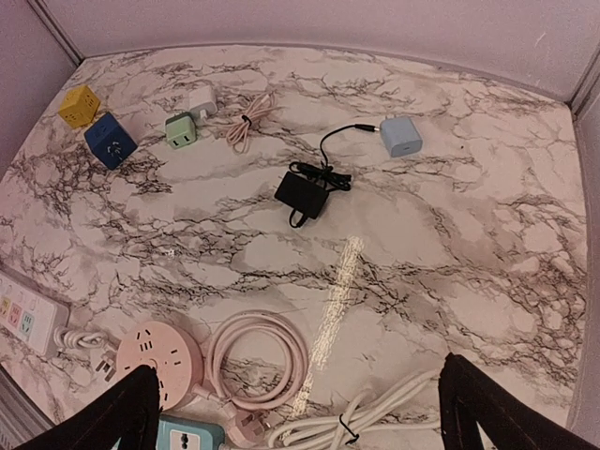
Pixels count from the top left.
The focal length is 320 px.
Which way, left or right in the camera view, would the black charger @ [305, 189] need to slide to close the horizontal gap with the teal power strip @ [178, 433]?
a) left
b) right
a) left
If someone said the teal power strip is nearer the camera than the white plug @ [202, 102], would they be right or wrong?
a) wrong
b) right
b) right
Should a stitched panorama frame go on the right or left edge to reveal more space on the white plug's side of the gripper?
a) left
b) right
a) left
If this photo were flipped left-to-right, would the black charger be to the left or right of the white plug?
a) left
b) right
a) left
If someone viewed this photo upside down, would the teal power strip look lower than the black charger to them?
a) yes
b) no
b) no
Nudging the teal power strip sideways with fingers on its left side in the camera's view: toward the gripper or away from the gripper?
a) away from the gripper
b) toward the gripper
b) toward the gripper
